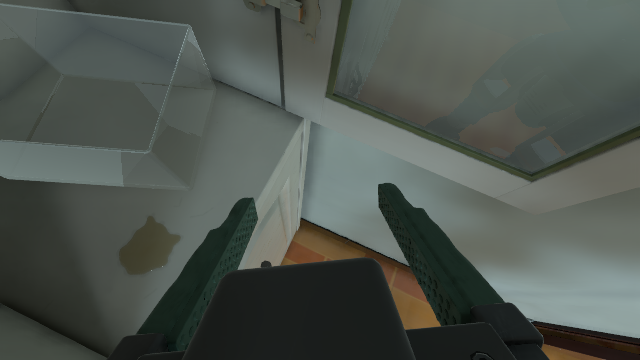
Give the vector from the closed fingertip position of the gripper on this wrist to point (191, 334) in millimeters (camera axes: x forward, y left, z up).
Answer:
(-88, 38, -34)

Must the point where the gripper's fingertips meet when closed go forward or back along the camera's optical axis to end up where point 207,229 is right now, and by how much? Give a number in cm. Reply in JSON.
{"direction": "forward", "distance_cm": 15.3}

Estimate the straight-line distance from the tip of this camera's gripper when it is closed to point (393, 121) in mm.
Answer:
199

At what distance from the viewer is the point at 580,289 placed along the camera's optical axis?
2.177 ft

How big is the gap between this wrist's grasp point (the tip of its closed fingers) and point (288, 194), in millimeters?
424

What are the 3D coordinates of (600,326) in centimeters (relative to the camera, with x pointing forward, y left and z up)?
(85.4, -94.7, -49.5)

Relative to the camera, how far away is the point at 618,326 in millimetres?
786

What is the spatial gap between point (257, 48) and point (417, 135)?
22.7 centimetres

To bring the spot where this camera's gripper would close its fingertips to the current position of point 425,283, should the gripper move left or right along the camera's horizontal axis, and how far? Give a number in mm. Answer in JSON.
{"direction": "right", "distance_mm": 42}

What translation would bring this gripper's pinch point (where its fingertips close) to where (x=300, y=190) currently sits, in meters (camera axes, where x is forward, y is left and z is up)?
(0.563, 0.054, -0.016)

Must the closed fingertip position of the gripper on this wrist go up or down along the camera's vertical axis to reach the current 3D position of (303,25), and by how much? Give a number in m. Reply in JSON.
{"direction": "up", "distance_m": 0.167}

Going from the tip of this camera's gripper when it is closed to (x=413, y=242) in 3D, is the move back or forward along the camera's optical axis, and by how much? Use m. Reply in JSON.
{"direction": "back", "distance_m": 0.063}

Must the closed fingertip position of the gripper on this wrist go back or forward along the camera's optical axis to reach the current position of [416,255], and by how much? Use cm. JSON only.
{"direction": "back", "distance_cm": 6.7}

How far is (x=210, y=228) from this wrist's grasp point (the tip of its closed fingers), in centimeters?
21.2

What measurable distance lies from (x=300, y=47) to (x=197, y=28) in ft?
0.497

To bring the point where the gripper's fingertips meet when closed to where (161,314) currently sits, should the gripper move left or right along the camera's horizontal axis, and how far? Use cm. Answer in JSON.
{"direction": "left", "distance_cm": 4.9}

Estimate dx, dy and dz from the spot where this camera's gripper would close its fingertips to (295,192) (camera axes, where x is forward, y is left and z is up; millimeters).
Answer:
(499, 63, -18)

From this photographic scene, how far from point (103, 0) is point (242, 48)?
0.717ft

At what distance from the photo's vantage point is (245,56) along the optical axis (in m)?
0.332

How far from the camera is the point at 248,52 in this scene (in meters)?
0.323
